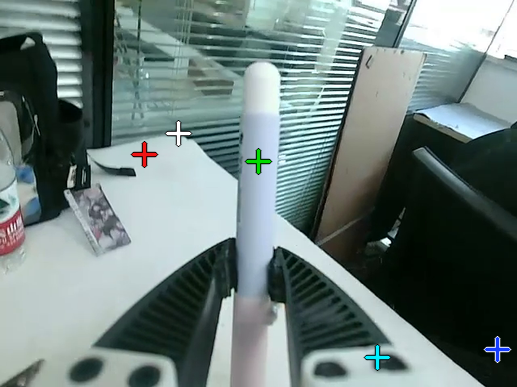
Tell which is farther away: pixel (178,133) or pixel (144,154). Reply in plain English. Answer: Looking at pixel (178,133) and pixel (144,154), the one further back is pixel (178,133).
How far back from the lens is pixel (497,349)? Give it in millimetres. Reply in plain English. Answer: The z-distance from the camera to pixel (497,349) is 616 millimeters.
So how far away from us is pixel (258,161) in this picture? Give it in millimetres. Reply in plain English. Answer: Looking through the camera, pixel (258,161) is about 120 millimeters away.
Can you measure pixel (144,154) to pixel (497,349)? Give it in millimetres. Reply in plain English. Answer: As the crow flies, pixel (144,154) to pixel (497,349) is 706 millimeters.
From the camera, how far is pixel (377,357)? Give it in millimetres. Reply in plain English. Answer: Pixel (377,357) has a depth from the camera of 77 millimeters.
